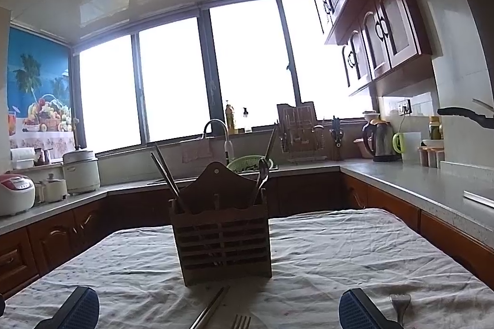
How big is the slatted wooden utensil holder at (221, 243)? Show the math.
True size ~ 19.2 cm
Opposite edges: (213, 163), (225, 279)
Apparent size = sqrt((225 - 213)**2 + (279 - 163)**2) = 117 px
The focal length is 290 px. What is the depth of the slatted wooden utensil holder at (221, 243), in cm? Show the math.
Depth = focal length * true size / apparent size = 290 * 19.2 / 117 = 47.6 cm
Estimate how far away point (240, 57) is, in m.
2.176
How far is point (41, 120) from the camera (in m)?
2.006
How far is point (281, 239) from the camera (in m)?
0.603
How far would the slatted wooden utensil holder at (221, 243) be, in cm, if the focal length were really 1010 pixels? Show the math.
Depth = focal length * true size / apparent size = 1010 * 19.2 / 117 = 165.7 cm
